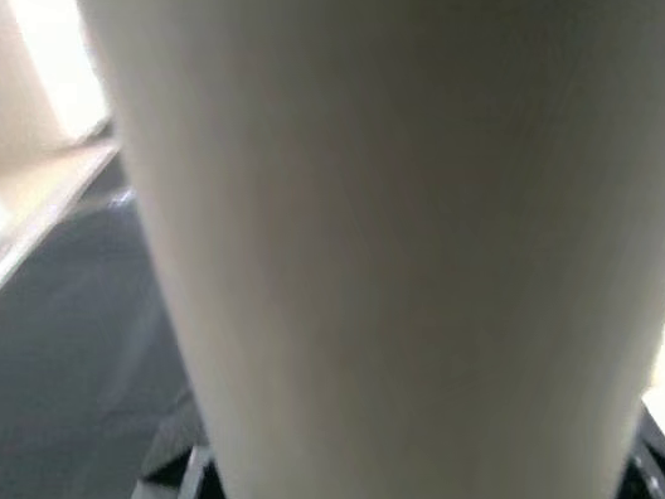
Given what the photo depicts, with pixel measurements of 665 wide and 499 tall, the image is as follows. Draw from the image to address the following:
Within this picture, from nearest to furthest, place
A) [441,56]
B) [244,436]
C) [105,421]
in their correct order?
[441,56], [244,436], [105,421]

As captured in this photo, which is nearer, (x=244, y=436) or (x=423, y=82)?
(x=423, y=82)

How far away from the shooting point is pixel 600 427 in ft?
0.179

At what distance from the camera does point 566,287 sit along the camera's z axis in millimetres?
43

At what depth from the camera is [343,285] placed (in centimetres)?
4.3

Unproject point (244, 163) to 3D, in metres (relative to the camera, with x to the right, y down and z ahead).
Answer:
(-0.007, -0.007, 0.041)

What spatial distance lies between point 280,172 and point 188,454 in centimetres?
4.6

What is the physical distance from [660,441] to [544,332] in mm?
34

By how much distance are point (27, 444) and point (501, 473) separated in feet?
1.163

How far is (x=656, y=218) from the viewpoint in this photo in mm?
43

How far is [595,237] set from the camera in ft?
0.136

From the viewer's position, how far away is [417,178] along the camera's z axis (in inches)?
1.53

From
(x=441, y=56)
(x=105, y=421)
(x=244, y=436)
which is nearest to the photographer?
(x=441, y=56)

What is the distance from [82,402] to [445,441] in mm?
358

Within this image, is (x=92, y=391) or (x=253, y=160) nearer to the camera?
(x=253, y=160)

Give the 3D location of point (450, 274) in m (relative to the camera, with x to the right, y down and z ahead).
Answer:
(0.010, 0.002, 0.042)

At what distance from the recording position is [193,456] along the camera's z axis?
6.8 cm

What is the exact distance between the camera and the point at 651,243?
44 mm

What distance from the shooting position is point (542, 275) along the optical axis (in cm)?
4.2

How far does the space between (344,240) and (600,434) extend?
0.121 ft

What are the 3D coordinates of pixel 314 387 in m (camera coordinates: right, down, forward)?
(-0.002, 0.013, 0.050)

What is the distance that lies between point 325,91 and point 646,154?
0.083ft

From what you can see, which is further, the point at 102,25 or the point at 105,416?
the point at 105,416
